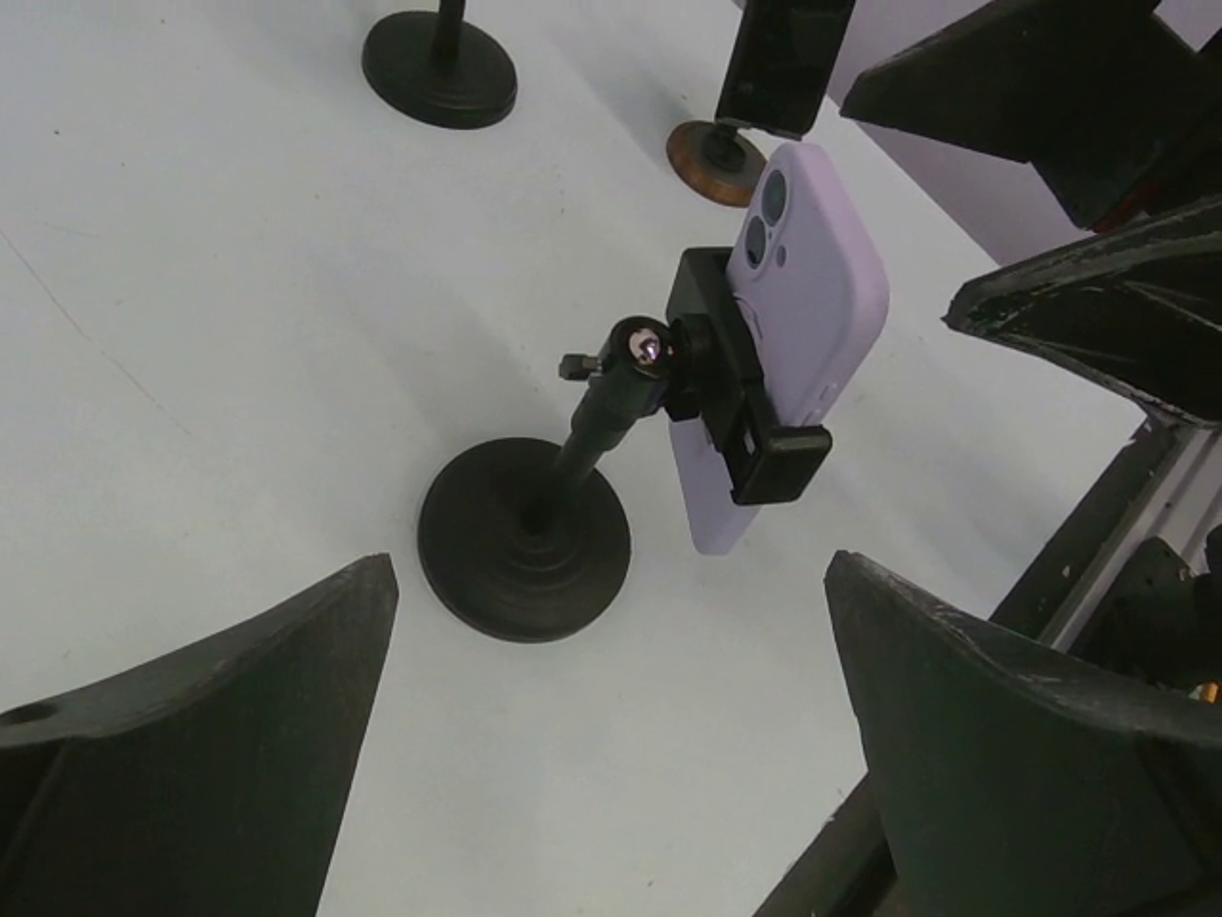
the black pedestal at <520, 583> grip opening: 11 centimeters
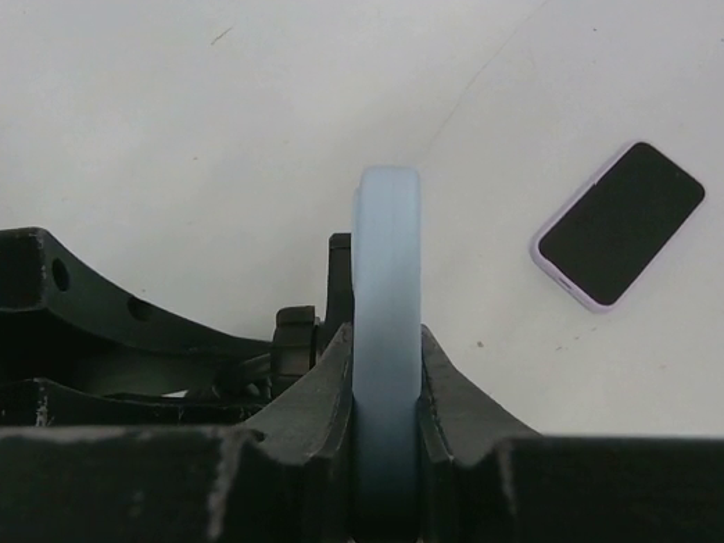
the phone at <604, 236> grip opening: 7 centimeters
